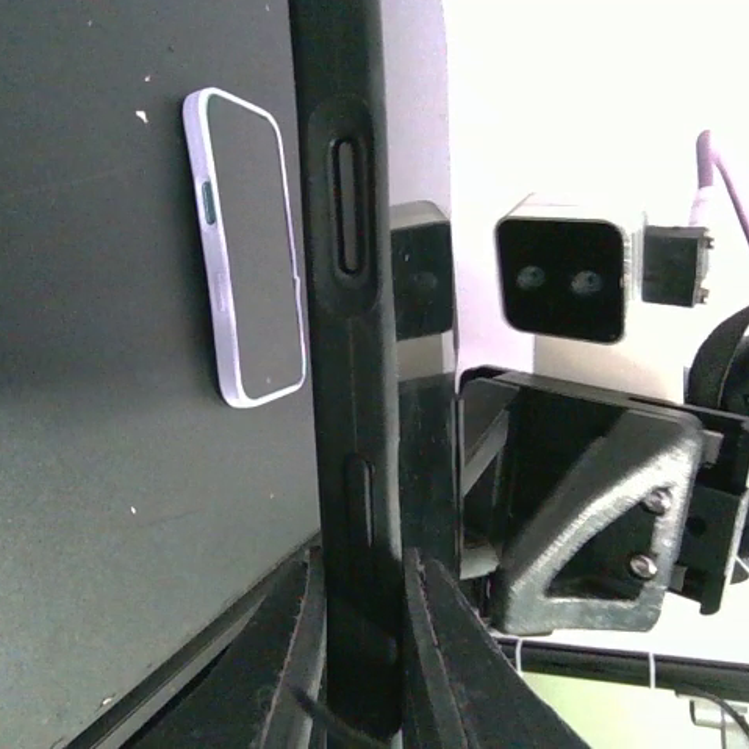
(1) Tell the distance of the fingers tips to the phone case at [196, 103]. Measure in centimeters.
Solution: Estimated at 24.9 cm.
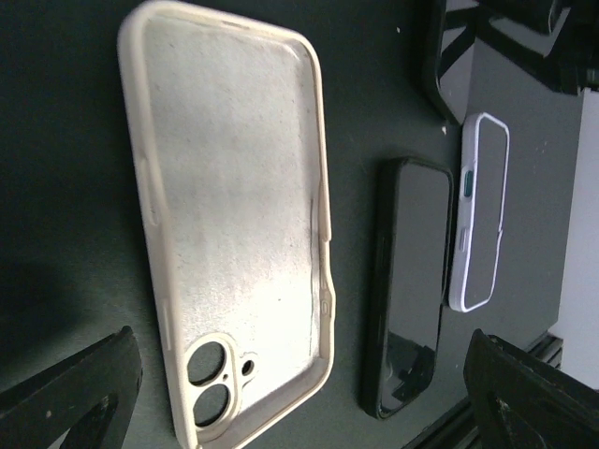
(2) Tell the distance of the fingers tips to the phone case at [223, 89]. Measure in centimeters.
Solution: Estimated at 8.9 cm.
